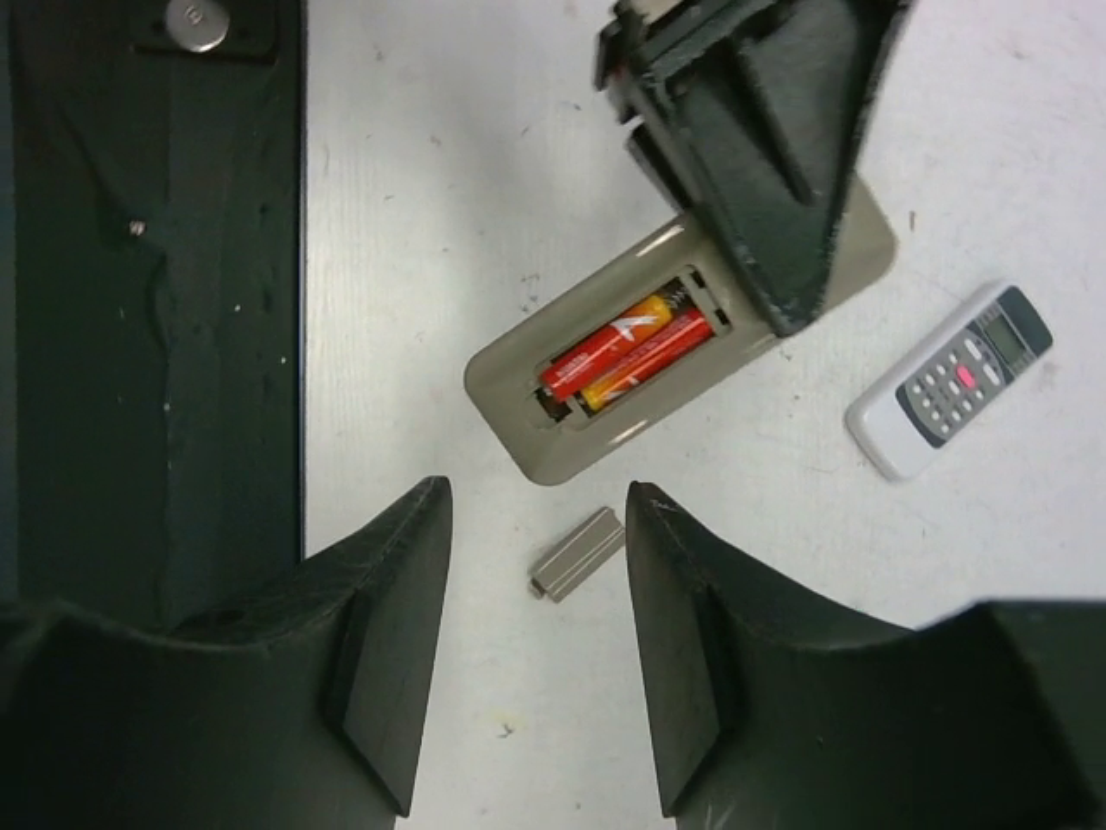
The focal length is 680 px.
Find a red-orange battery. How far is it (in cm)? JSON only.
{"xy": [688, 329], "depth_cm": 19.9}
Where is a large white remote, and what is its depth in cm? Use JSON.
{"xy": [980, 350], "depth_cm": 38.9}
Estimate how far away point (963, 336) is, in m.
0.39
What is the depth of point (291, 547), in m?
0.35
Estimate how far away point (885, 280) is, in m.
0.40
